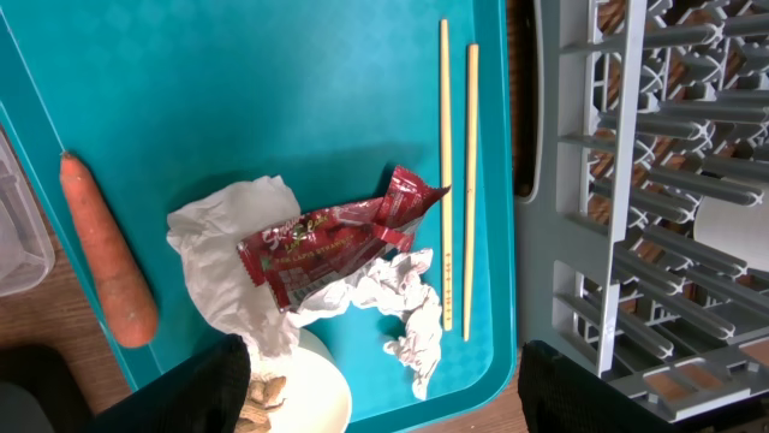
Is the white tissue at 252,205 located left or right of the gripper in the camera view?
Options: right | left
left
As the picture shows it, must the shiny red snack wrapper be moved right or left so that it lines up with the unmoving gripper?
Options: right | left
right
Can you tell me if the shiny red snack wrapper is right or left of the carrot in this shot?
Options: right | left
right
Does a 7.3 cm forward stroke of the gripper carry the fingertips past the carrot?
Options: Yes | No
No
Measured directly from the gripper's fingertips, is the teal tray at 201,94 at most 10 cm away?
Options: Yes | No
No
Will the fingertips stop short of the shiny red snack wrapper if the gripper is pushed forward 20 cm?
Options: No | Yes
No
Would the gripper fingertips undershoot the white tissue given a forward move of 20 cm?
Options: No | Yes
No
